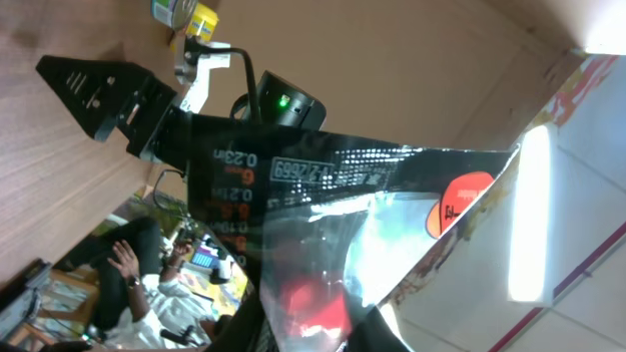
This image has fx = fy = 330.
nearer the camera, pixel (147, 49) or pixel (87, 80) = pixel (87, 80)
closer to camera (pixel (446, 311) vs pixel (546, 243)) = pixel (546, 243)
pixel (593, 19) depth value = 57cm
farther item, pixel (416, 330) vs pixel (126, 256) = pixel (416, 330)
